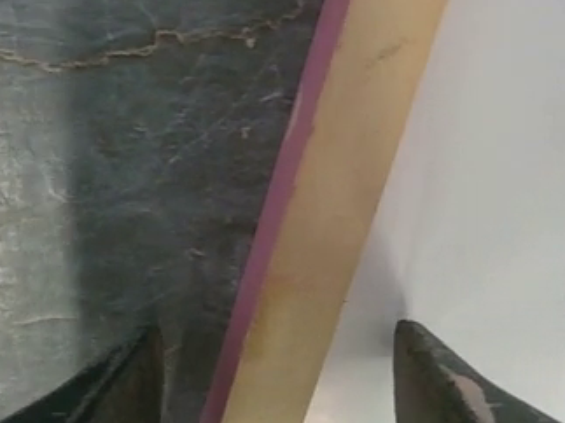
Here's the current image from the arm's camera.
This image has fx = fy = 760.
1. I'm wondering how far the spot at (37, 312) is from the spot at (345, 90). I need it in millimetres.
73 millimetres
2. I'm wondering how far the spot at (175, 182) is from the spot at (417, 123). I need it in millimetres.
46 millimetres
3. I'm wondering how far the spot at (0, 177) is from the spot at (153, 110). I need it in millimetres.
30 millimetres
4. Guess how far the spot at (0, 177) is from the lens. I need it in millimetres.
137 millimetres
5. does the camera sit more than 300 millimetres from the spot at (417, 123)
nope
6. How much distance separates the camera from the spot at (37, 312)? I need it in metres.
0.145 metres
